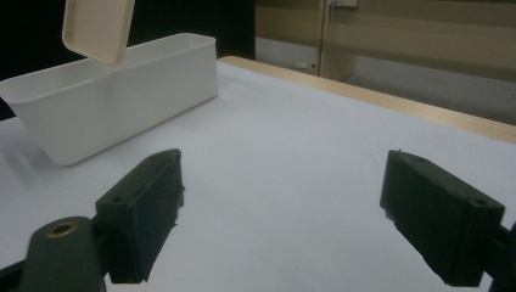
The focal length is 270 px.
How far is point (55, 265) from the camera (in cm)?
4.8
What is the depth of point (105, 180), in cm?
29.8
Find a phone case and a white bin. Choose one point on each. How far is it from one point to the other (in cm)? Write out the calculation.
Phone case: pixel (96, 28), depth ~ 28.8 cm
White bin: pixel (110, 104), depth ~ 32.2 cm
Gap in the image plane ~ 7.8 cm
Depth gap = 32.2 - 28.8 = 3.4 cm
Straight-line distance = sqrt(gap in the image plane**2 + depth gap**2) = sqrt(7.8**2 + 3.4**2) = 8.5 cm
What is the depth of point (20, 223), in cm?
25.4
